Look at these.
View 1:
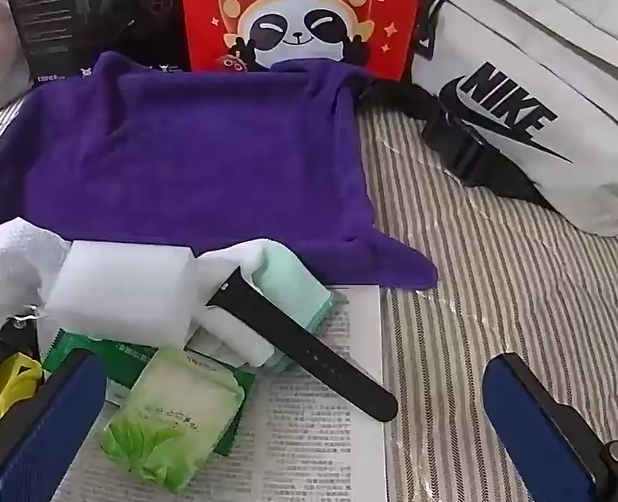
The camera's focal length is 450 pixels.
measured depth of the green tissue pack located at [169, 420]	22 cm
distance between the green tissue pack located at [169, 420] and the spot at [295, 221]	18 cm
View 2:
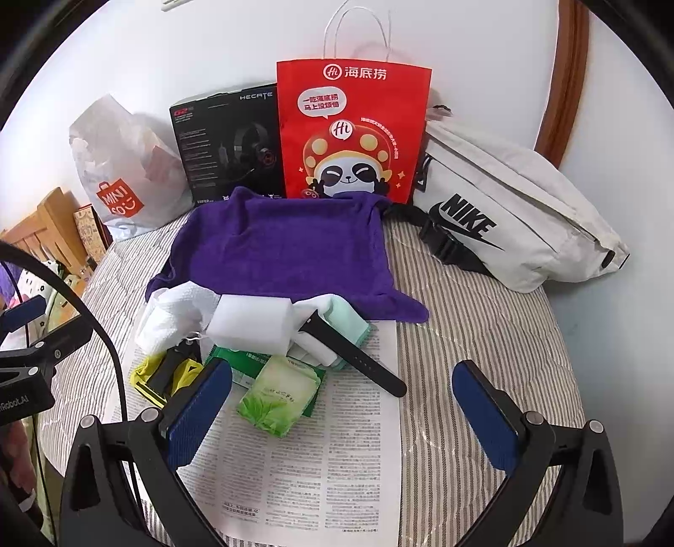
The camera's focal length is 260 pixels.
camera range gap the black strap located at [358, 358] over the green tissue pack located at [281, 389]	4 cm
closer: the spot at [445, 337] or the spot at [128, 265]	The spot at [445, 337]
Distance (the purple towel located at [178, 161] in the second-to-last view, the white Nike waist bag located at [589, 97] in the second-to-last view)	35 cm
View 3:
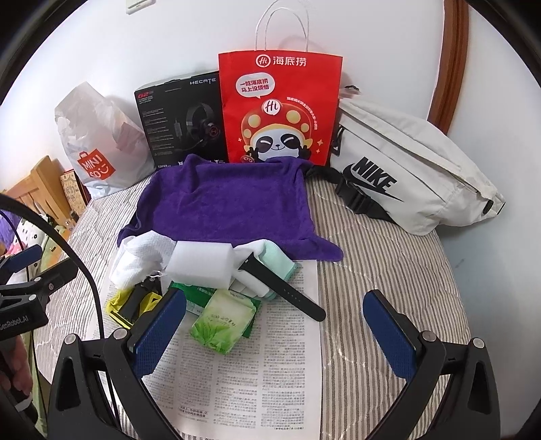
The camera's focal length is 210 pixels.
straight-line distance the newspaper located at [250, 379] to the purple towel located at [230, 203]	31 cm
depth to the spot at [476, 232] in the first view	35 cm
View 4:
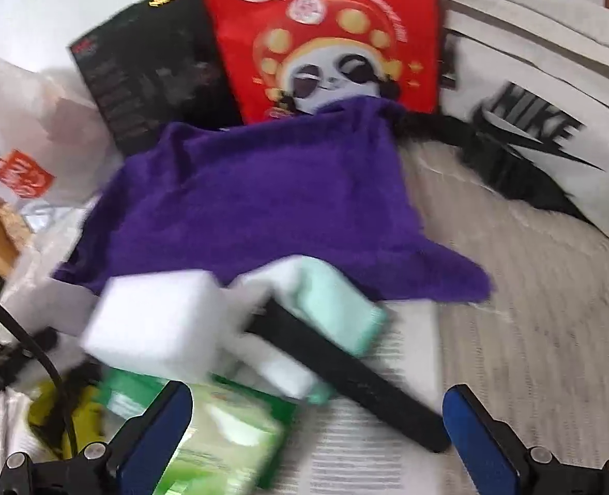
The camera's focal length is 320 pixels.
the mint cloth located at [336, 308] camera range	18 cm
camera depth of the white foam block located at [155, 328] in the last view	14 cm
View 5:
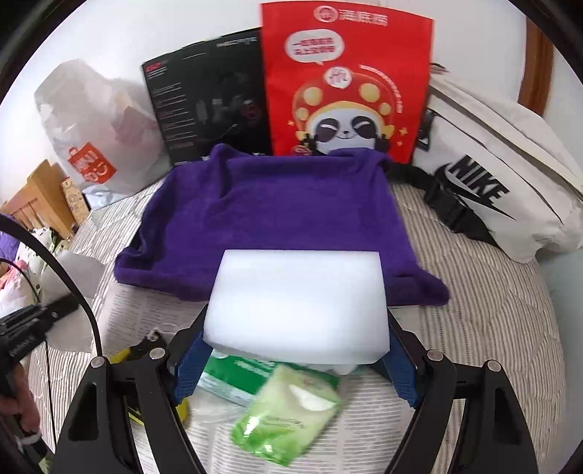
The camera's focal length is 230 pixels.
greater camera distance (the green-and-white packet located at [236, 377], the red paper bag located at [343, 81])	The red paper bag
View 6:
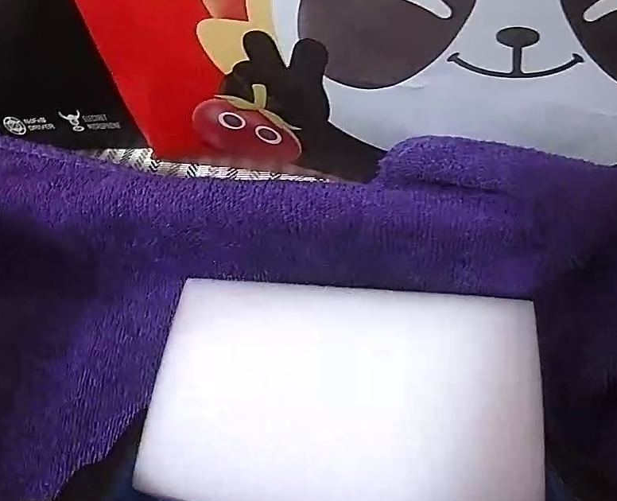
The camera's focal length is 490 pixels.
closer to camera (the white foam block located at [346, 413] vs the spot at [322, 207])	The white foam block located at [346, 413]
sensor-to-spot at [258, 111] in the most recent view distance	13 cm
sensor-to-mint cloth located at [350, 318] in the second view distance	29 cm
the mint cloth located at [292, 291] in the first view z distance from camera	28 cm
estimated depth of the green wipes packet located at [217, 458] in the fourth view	13 cm
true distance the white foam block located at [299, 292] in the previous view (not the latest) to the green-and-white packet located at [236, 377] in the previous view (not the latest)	12 cm
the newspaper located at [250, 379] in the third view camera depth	21 cm
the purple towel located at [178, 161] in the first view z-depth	38 cm
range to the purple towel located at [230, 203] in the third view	40 cm
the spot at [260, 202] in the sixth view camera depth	11 cm
